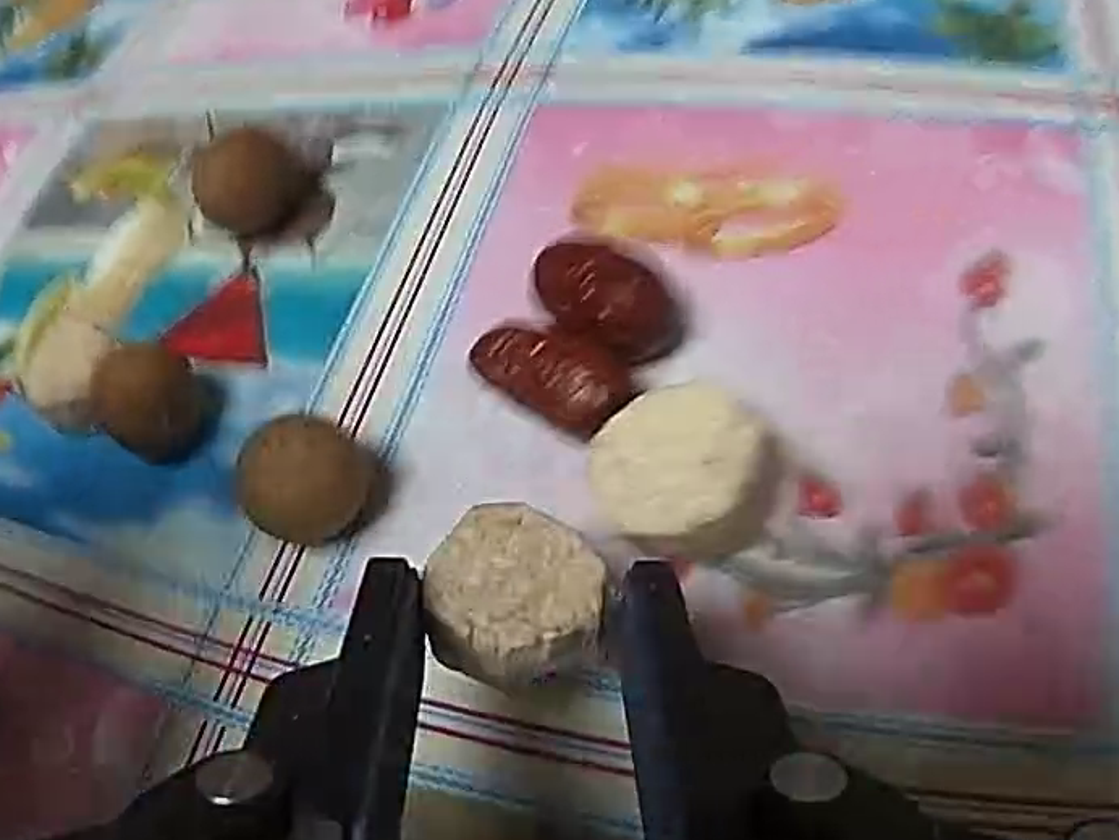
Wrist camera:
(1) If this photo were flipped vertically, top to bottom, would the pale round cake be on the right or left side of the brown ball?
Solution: right
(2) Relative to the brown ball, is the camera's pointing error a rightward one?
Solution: yes
